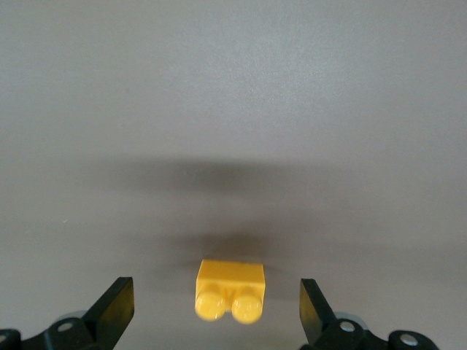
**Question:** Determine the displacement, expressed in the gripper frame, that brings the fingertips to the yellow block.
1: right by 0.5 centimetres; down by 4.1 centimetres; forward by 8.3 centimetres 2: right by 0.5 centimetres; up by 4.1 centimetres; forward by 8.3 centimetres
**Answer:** 1

